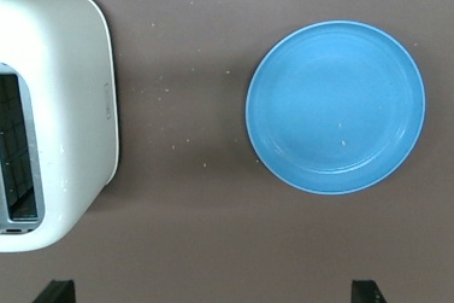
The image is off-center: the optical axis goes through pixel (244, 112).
(1) Give the position of the white toaster in the camera frame (x right, y down, z forward), in cm.
Solution: (-16.9, -5.1, 36.2)
